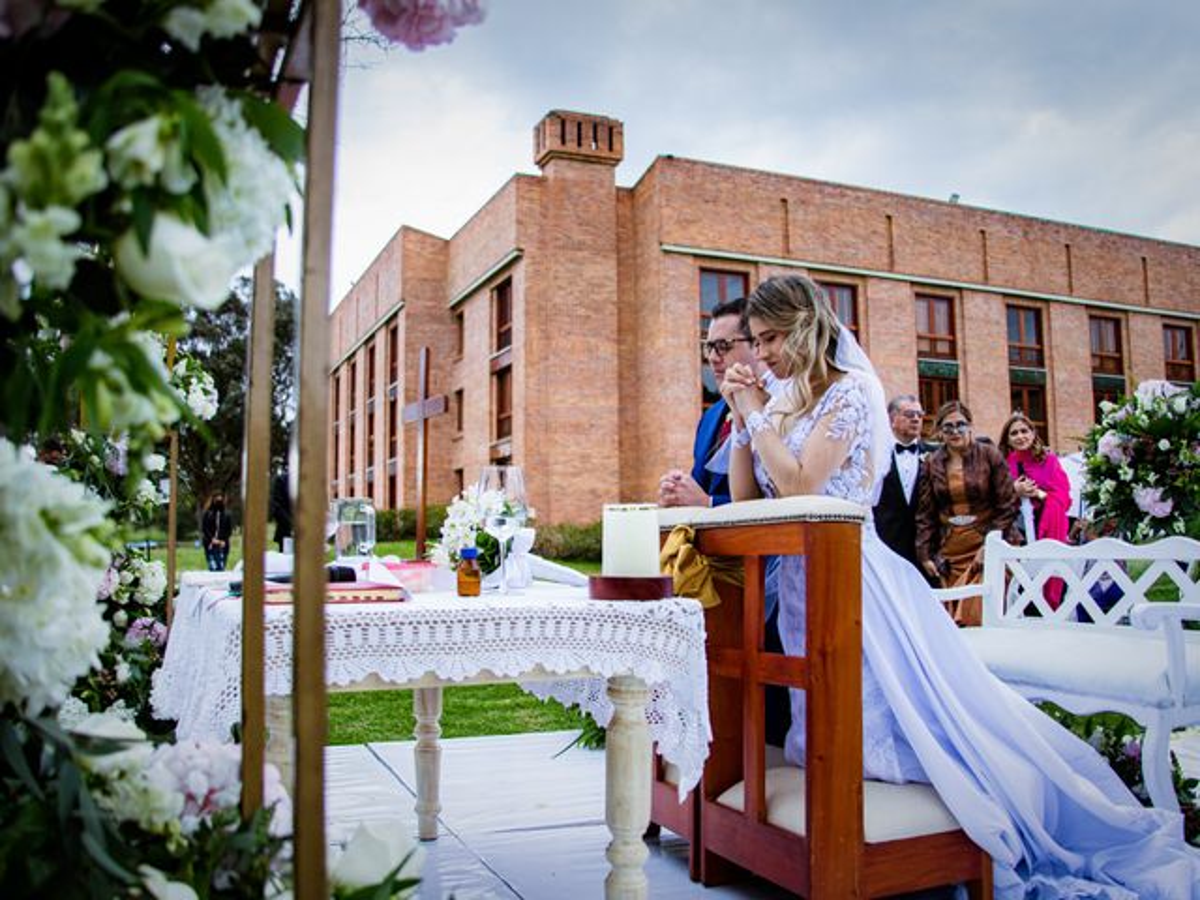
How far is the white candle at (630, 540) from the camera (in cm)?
249.2
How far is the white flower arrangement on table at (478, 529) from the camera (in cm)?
307.0
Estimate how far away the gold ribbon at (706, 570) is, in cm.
301.2
